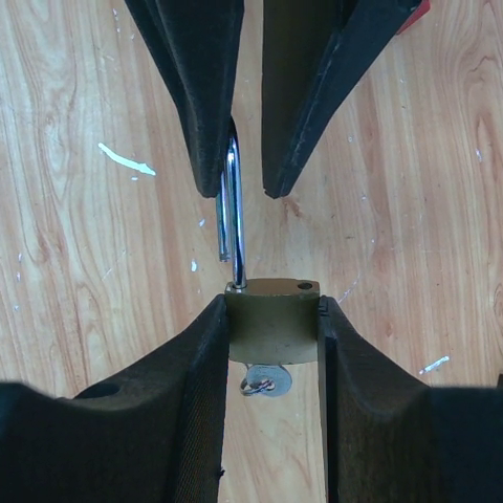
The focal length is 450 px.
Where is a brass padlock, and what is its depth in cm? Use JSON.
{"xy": [272, 306], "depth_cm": 13.8}
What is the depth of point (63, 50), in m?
0.244
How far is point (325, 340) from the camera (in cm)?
10.9
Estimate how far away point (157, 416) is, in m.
0.070
